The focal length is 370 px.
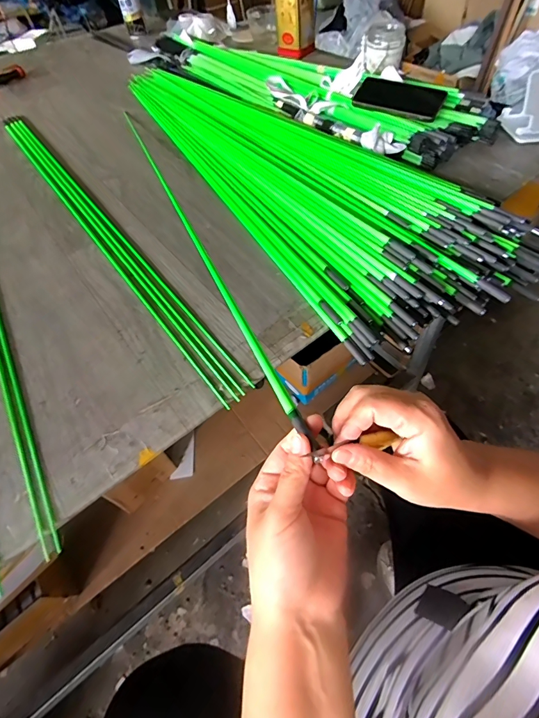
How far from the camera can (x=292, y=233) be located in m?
0.517

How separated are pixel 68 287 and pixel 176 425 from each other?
280 mm

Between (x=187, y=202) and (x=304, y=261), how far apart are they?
0.266 m

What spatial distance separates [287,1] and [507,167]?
0.720m

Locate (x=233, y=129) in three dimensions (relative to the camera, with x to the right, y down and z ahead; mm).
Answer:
(-69, -450, 693)

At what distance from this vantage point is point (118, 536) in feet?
3.207

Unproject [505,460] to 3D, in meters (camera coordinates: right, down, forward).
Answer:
(0.181, 0.077, 0.280)

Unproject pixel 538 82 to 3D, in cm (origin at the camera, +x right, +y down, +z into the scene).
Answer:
(44.7, -46.2, 55.8)

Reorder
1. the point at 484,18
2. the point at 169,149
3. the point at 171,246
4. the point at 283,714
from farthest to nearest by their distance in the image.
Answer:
the point at 484,18
the point at 169,149
the point at 171,246
the point at 283,714

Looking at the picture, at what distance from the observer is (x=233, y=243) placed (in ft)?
1.777

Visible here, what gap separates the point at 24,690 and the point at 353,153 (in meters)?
1.429

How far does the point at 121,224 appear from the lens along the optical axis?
1.951 feet

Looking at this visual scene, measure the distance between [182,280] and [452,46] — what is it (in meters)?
2.057

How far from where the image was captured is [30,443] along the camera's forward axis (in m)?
0.397

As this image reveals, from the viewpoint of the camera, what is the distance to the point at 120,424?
1.306 feet

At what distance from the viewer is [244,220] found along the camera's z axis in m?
0.560

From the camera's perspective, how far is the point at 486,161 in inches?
23.26

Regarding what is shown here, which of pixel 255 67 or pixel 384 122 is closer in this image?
pixel 384 122

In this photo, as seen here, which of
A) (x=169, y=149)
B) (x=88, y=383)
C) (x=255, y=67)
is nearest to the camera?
(x=88, y=383)

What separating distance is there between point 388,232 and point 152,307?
0.319 m

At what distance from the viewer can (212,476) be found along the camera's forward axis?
3.428 feet

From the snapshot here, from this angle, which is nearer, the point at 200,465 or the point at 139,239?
the point at 139,239

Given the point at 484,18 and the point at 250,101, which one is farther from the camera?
the point at 484,18
